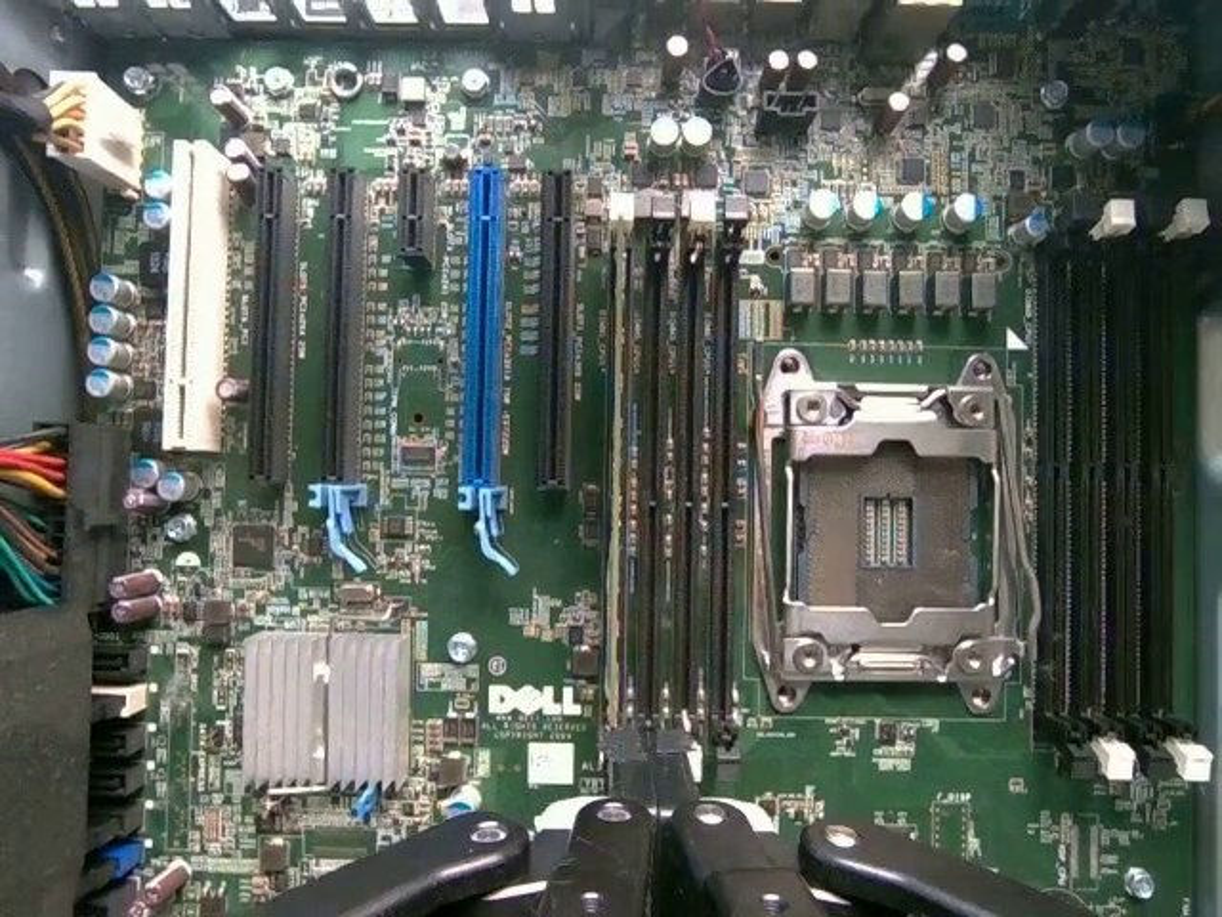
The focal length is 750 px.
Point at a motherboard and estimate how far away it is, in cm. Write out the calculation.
Location: (575, 396)
Opposite edges: (133, 472), (1183, 462)
Apparent span = sqrt((1183 - 133)^2 + (472 - 462)^2) = 1050 px
Physical span ≈ 30.2 cm
Distance = focal length * physical span / apparent span = 750 * 30.2 / 1050 = 21.6 cm
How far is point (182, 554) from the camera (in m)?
0.218
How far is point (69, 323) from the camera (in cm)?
21.8
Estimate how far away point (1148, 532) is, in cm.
21.5
